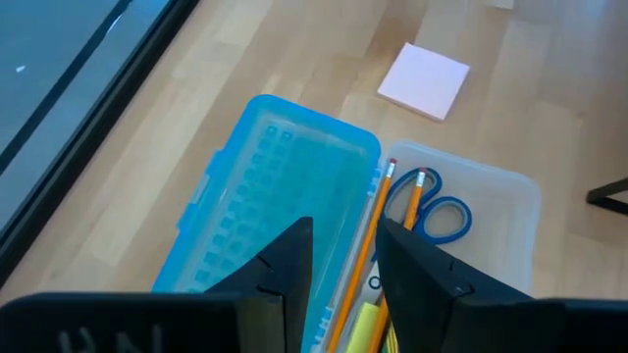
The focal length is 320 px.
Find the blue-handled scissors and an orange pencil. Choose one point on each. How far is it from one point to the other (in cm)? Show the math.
Blue-handled scissors: pixel (430, 205), depth ≈ 29.2 cm
Orange pencil: pixel (351, 288), depth ≈ 27.2 cm
Gap across the image ≈ 10.2 cm
Depth gap = 29.2 - 27.2 = 2.0 cm
Straight-line distance = √(gap across the image² + depth gap²) = √(10.2² + 2.0²) = 10.4 cm
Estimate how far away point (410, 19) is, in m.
0.38
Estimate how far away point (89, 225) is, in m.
0.33
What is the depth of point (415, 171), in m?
0.30
